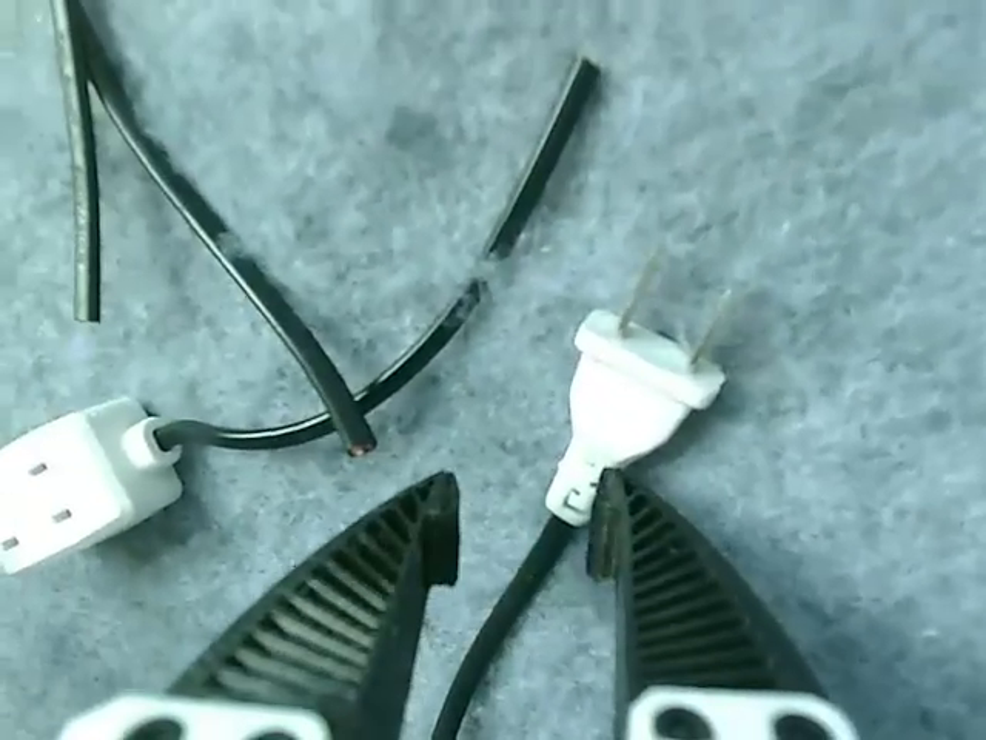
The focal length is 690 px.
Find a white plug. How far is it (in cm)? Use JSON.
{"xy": [87, 474], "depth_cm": 15.0}
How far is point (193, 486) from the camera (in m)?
0.165
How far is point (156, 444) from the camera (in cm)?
15.7
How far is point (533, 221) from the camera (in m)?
0.118
